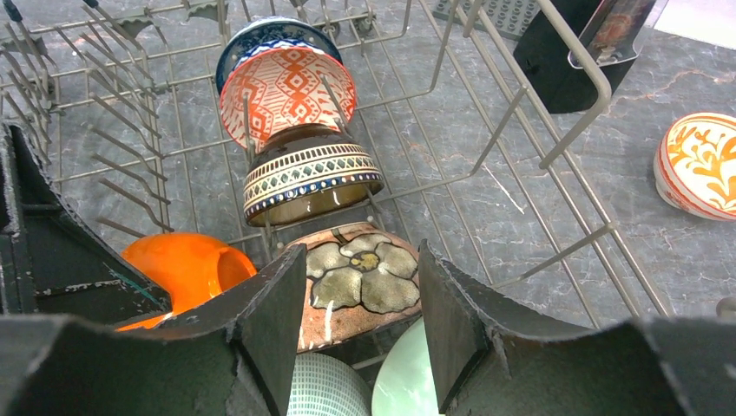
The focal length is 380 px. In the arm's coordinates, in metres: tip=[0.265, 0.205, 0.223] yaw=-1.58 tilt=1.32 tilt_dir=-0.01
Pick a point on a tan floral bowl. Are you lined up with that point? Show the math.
Tan floral bowl: at (361, 296)
Spot straight below the gripper: (362, 288)
Gap right in the picture ≈ 0.000 m
Gap up in the picture ≈ -0.005 m
Picture right, in the arm's axes = (cos(yaw), sin(yaw)) = (cos(-1.58), sin(-1.58)) = (-0.009, -1.000)
Picture up, in the arm's axes = (-sin(yaw), cos(yaw)) = (1.000, -0.009)
Move = gap right × picture right + gap up × picture up = 0.000 × (-0.009, -1.000) + (-0.005) × (1.000, -0.009) = (-0.005, 0.000) m
Goal = tip + move = (0.265, 0.205) + (-0.005, 0.000) = (0.260, 0.205) m
Distance to move = √((-0.005)² + 0.000²) = 0.005 m
Lined up (within 0.02 m)? 0.005 < 0.02, so yes
